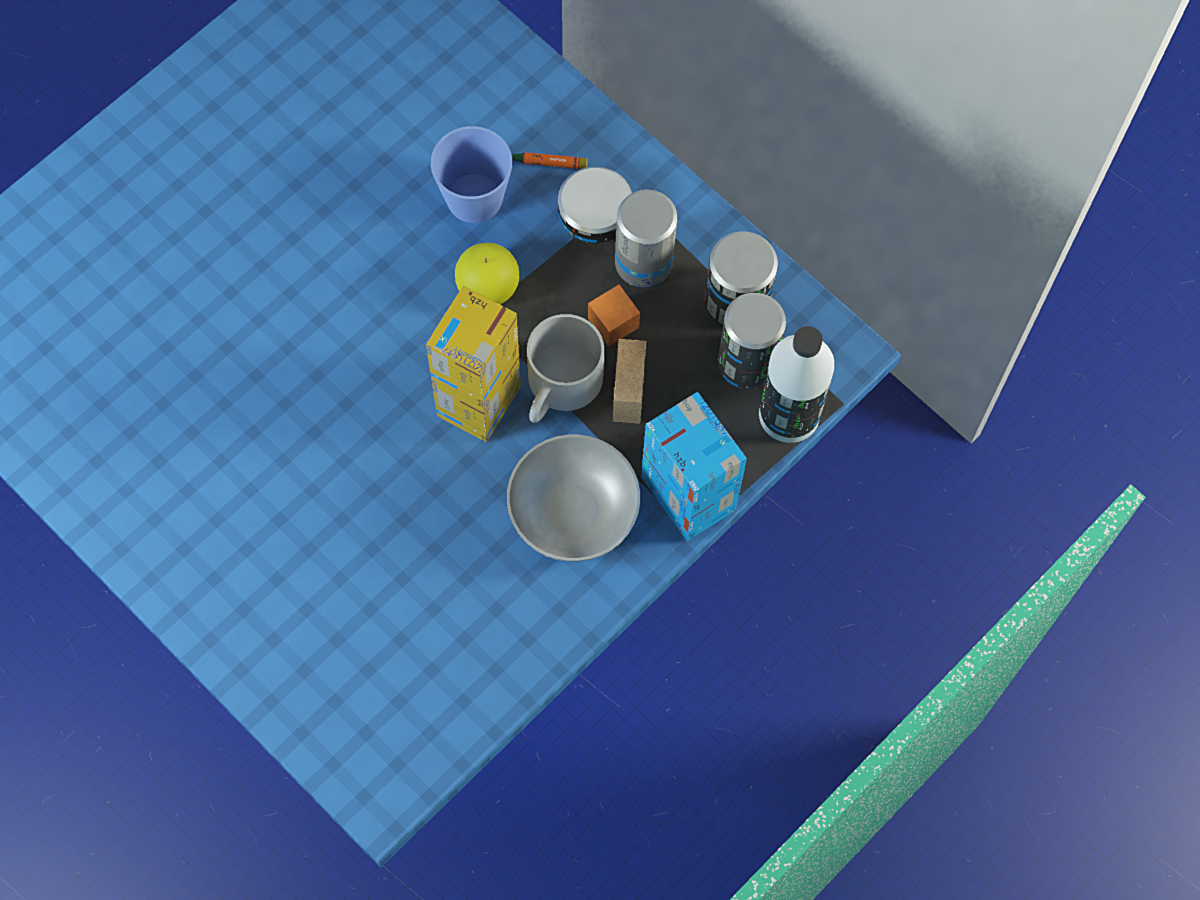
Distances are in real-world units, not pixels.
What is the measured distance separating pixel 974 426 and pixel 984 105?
79.9 centimetres

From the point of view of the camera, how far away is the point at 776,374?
2350 millimetres

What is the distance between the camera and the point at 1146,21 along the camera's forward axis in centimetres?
232.9

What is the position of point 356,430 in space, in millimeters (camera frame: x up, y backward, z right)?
(22, -2485, -270)

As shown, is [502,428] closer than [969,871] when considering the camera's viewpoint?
Yes

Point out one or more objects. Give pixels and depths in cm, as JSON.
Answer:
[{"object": "can", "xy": [645, 238], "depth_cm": 243.6}]

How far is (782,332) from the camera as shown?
2402 mm

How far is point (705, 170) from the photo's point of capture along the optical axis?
3.473m

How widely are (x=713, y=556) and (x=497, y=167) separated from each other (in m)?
0.994

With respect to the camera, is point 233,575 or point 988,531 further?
point 988,531

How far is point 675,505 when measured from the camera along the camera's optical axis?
239.9 centimetres

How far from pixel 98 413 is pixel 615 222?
0.616 m

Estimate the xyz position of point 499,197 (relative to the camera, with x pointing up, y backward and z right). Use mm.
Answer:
(285, -2529, -113)

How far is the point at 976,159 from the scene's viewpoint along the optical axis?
2806 mm

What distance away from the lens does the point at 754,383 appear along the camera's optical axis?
2.489 metres

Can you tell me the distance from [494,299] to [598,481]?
236 millimetres

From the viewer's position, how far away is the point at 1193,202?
3.598 meters

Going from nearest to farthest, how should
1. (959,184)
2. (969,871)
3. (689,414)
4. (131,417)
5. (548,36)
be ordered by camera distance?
(689,414) → (131,417) → (959,184) → (969,871) → (548,36)
